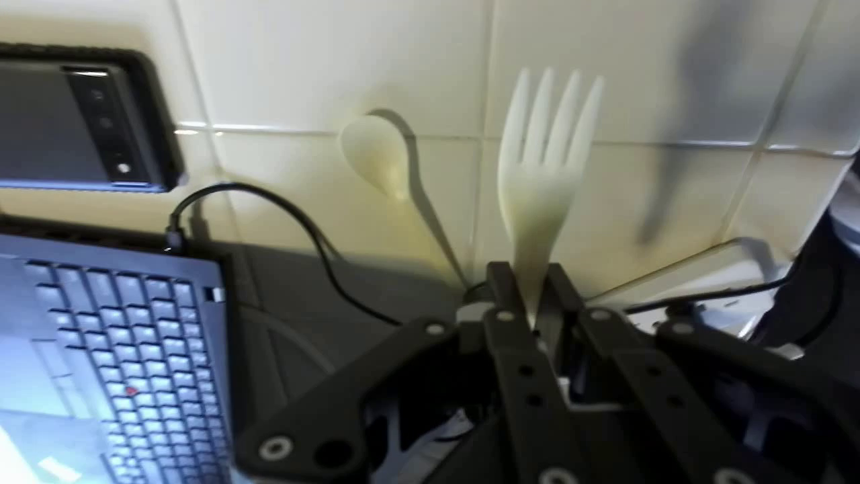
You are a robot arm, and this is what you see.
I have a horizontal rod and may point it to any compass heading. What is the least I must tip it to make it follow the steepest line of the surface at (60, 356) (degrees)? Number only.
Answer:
1
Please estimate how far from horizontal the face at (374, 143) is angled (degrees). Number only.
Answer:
4
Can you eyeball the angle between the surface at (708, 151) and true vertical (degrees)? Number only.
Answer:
90
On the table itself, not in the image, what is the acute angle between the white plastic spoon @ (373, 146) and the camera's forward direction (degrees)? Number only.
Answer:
28
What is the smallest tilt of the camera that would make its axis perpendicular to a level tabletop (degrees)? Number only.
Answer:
36
